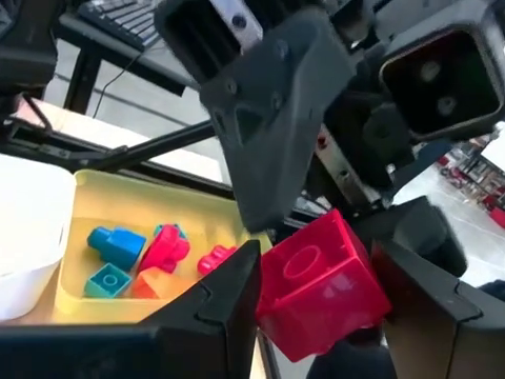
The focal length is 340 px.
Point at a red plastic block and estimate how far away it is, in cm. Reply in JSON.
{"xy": [324, 300], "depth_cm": 8.6}
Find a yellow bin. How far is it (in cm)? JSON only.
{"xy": [128, 203], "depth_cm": 46.7}
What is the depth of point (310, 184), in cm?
17.7
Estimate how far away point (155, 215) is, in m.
0.492
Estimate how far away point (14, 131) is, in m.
0.457
